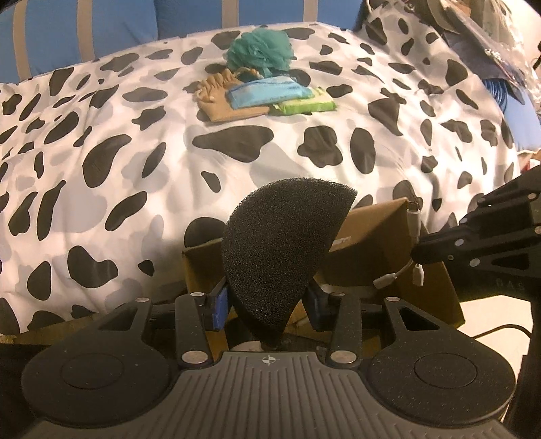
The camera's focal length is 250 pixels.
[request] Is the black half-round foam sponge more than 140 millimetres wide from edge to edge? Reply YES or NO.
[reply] NO.
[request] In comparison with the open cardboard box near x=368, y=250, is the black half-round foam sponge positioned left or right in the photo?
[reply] left
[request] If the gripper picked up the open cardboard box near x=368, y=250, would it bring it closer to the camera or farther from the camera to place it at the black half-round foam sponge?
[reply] closer
